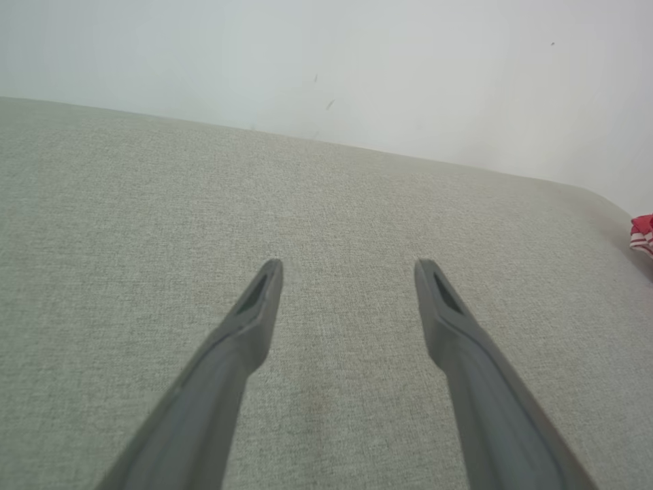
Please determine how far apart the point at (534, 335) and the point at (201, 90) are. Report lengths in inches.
approx. 20.8in
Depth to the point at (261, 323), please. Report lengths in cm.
approx. 8.3cm
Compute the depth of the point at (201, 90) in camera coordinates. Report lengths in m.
approx. 0.503m
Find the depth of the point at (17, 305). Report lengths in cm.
approx. 16.3cm
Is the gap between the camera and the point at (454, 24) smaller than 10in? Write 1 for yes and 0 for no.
0
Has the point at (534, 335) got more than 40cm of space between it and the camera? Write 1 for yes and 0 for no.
0
